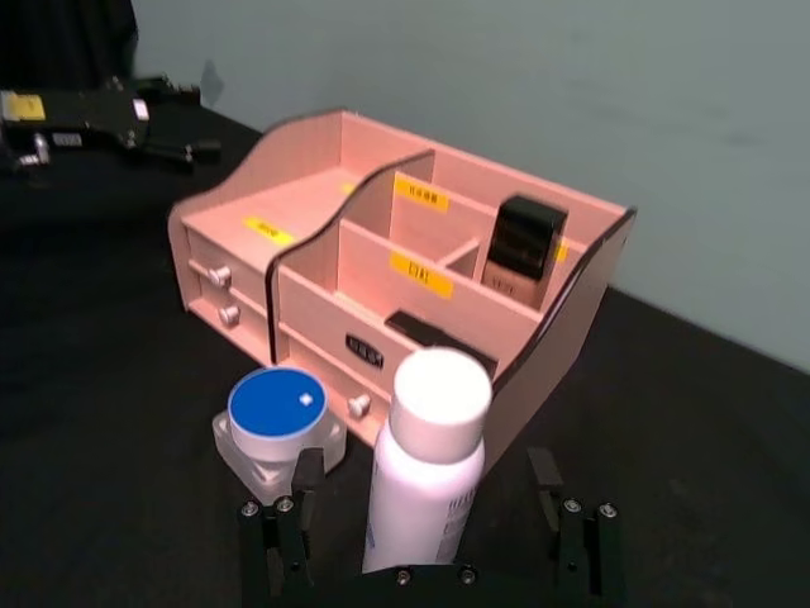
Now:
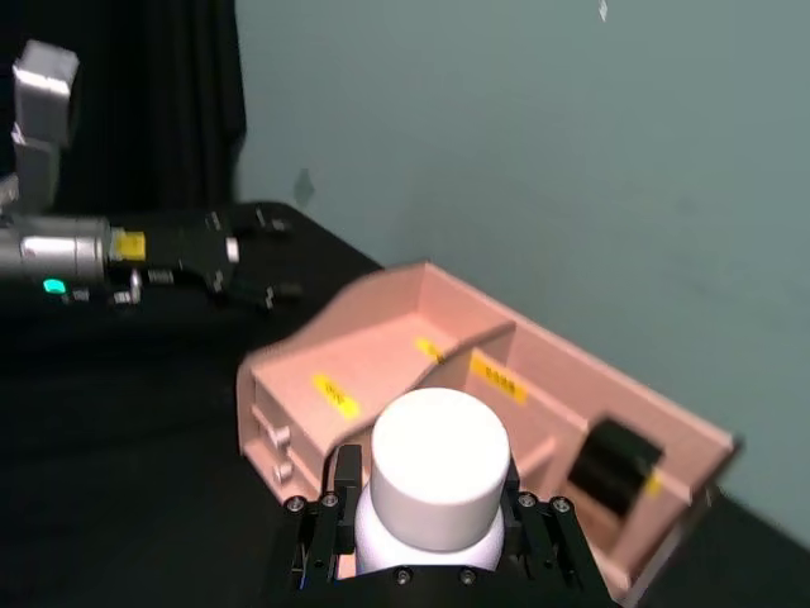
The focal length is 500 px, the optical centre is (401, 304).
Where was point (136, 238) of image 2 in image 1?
[31, 101]
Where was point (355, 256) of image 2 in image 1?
hidden
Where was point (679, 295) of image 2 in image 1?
[582, 122]
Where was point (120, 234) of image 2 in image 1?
[12, 97]
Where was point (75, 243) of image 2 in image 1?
out of view
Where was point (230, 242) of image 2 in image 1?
[138, 102]
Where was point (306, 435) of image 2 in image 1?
[245, 261]
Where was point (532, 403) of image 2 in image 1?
[453, 207]
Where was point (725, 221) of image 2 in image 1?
[618, 38]
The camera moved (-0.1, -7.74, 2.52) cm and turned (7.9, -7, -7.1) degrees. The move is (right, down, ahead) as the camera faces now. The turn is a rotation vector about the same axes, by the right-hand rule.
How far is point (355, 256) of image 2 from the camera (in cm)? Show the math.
Same point in image 1: hidden, so can't triangulate
Depth by eye ≈ 77.4 cm
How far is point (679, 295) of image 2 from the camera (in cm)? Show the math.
Same point in image 1: (582, 122)
Lens distortion: small
With the camera's turn undone = (582, 122) rotated by (-7.9, 7, 7.1) degrees = (664, 217)
Disparity in y = 217 - 295 = -78 px
Pixels from centre = 217 - 304 = -87 px
Depth = (focal length · move down - pixels from centre · move ahead) / disparity = (500 · (-7.74) - (-87) · 2.52) / (-78) = (-3870 - (-219.24)) / (-78) = -3650.76 / (-78) = 46.8 cm
